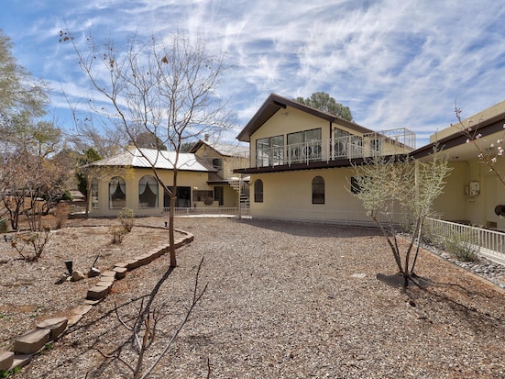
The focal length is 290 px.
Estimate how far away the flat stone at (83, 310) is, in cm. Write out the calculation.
Edges: (72, 310), (92, 307)
Physical size ≈ 29.4 cm
Size in the image = √((92 - 72)² + (310 - 307)²) = 20 px
Distance from the camera = focal length · physical size / size in the image = 290 · 29.4 / 20 = 426.3 cm
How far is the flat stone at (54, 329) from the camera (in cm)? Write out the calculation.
Edges: (36, 326), (66, 326)
Physical size ≈ 37.3 cm
Size in the image = 66 - 36 = 30 px
Distance from the camera = focal length · physical size / size in the image = 290 · 37.3 / 30 = 360.6 cm
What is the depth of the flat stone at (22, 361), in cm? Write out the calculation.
Edges: (9, 369), (33, 355)
Physical size ≈ 28.1 cm
Size in the image = √((33 - 9)² + (369 - 355)²) = 28 px
Distance from the camera = focal length · physical size / size in the image = 290 · 28.1 / 28 = 291.0 cm
